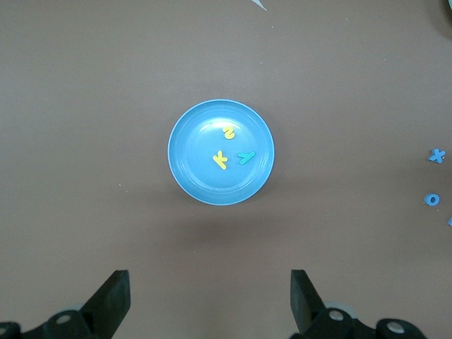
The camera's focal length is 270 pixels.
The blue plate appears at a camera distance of 0.522 meters.
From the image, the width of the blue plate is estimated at 0.195 meters.
